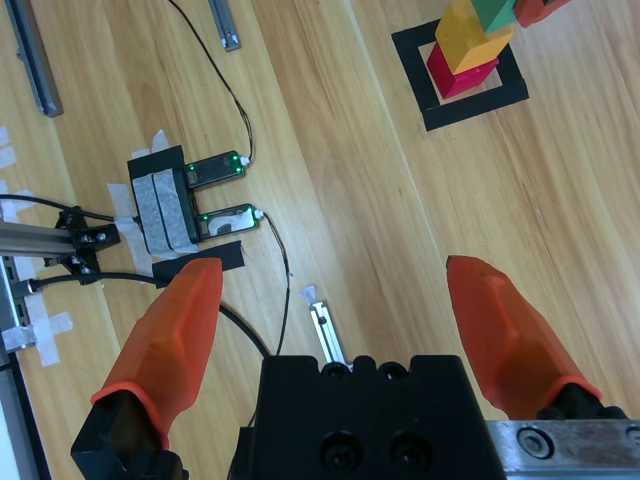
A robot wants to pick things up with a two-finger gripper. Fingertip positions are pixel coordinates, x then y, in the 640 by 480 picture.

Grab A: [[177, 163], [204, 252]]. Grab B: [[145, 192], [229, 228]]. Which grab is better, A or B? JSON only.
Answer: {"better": "A", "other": "too_narrow"}

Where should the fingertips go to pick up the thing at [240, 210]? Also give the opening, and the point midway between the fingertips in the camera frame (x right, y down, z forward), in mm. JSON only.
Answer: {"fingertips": [[189, 157], [214, 247]], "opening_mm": 90, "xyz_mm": [-112, -44, 372]}

